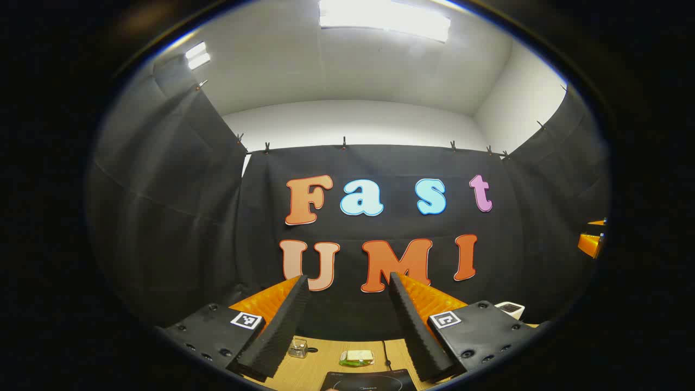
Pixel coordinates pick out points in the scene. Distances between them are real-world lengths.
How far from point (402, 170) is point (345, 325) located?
94.9cm

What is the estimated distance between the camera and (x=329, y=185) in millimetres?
880

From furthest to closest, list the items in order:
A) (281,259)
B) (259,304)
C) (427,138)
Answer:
(427,138)
(281,259)
(259,304)

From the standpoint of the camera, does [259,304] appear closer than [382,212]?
Yes

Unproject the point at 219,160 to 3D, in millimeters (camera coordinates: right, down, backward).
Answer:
(-676, -212, -717)

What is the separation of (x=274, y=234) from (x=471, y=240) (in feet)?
3.27

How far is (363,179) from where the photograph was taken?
889 millimetres

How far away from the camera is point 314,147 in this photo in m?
1.05

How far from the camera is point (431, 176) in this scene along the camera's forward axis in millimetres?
884

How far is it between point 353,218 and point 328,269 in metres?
0.29

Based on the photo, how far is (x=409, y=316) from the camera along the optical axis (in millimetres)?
75

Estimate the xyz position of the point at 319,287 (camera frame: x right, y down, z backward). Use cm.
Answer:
(-12.1, 45.5, -65.6)

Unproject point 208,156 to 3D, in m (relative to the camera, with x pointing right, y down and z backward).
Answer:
(-0.678, -0.217, -0.626)

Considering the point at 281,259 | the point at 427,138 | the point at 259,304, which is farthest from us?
the point at 427,138

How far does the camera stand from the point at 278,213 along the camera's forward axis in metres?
0.82

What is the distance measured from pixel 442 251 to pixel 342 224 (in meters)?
0.50

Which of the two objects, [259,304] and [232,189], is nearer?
[259,304]

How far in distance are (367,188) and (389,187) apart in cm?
11.4

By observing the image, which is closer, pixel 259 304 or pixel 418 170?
pixel 259 304

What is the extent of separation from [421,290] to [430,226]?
2.403 feet

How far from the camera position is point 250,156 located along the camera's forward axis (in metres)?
1.03

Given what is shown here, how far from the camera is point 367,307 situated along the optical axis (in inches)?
24.21

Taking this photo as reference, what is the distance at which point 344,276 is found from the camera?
674 millimetres
